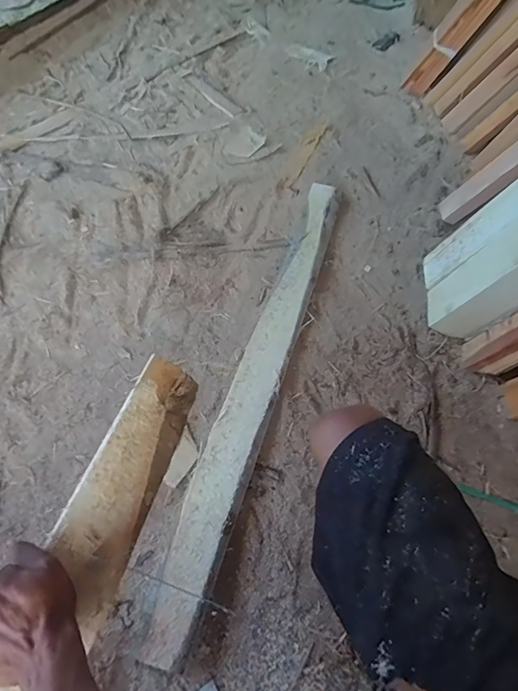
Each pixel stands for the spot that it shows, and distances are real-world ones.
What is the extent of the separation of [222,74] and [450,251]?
4.225ft

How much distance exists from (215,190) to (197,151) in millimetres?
228

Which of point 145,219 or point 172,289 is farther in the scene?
point 145,219

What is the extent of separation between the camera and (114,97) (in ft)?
5.04

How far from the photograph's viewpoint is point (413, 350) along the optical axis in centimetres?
95.1

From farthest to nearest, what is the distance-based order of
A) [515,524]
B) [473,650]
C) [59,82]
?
[59,82] → [515,524] → [473,650]

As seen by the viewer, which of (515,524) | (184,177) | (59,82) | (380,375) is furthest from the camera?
(59,82)

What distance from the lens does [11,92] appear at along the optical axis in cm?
148.9

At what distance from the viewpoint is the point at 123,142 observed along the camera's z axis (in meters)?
1.39

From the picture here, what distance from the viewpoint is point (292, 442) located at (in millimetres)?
813

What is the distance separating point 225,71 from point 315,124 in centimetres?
55.7

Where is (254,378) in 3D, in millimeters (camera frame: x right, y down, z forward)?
(-9, 67, 865)

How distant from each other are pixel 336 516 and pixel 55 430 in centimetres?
57.1

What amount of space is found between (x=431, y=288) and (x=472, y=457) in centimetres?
38.9

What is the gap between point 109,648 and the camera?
63.1 centimetres

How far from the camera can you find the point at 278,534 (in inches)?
28.51

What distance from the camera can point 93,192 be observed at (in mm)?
1233

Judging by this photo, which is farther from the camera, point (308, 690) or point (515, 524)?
point (515, 524)

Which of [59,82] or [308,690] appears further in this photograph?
[59,82]

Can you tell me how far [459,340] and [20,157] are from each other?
1.34m

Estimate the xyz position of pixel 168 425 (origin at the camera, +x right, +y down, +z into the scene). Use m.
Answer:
(-0.118, 0.103, 0.556)

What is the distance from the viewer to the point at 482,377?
2.944ft

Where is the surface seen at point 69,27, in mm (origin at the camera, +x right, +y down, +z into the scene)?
(-779, -1308, 1768)
